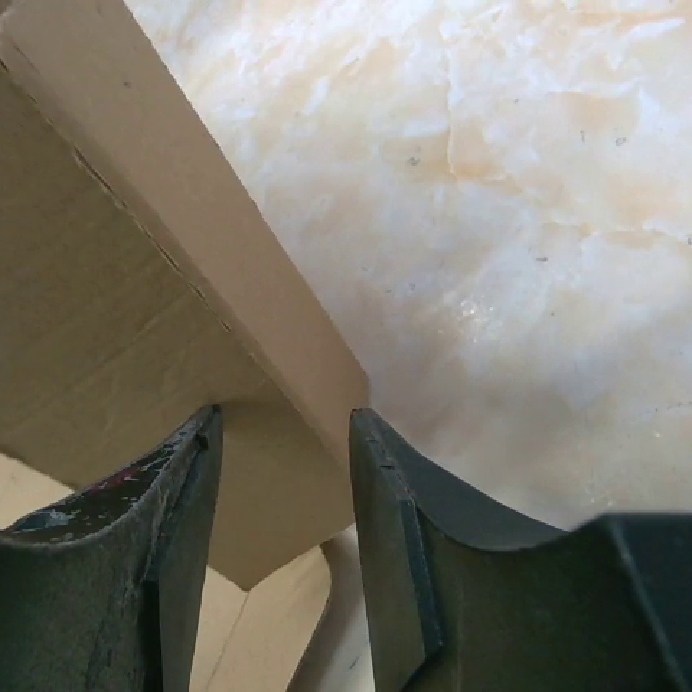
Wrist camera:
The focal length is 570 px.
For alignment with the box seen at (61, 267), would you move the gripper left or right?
left
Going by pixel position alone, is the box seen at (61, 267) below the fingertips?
no
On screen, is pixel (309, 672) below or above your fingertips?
below
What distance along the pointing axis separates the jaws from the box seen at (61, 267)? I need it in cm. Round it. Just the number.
1
